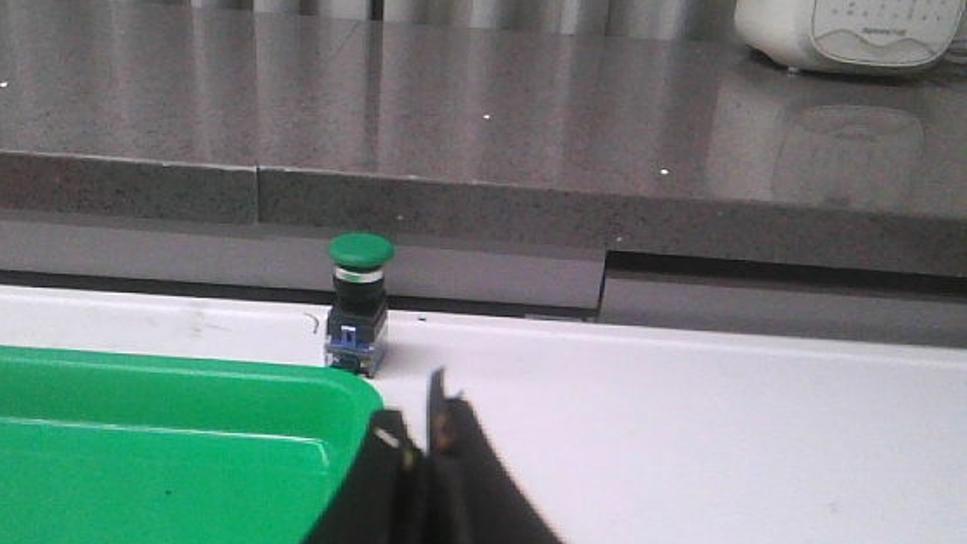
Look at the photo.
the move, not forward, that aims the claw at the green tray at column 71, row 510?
Move 5.9 inches left and 6.8 inches down to align with the green tray at column 71, row 510.
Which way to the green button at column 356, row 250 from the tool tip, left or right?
Should be left.
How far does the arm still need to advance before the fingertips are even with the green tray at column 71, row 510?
8.3 inches along the approach axis.
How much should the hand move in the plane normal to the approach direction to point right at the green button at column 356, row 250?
Aligning the claw with the green button at column 356, row 250 in gripper coordinates takes 1.3 inches left and 4.0 inches down.
